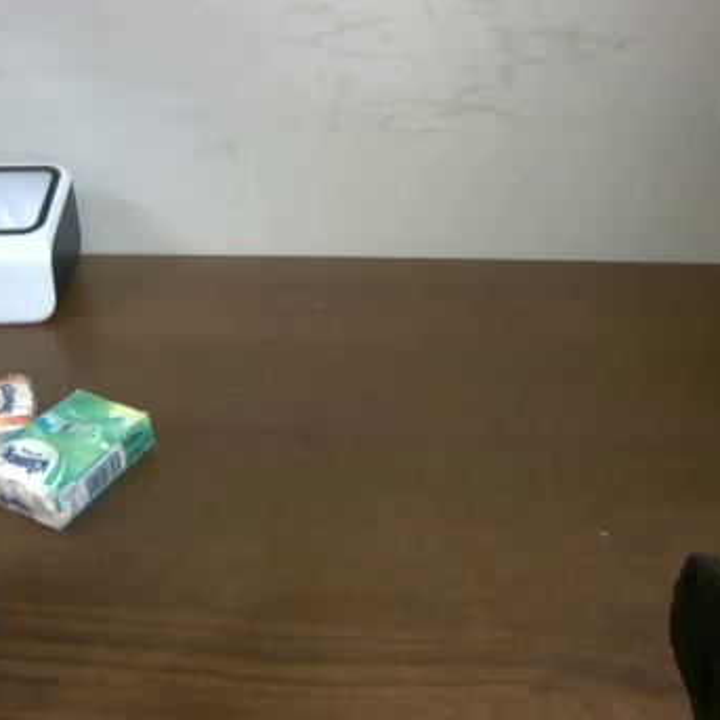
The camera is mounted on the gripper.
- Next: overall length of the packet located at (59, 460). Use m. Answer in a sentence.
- The object referred to as the packet located at (59, 460) is roughly 0.073 meters long.
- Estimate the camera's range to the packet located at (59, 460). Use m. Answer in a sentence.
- Along the camera's viewing axis, the packet located at (59, 460) is 0.332 meters out.
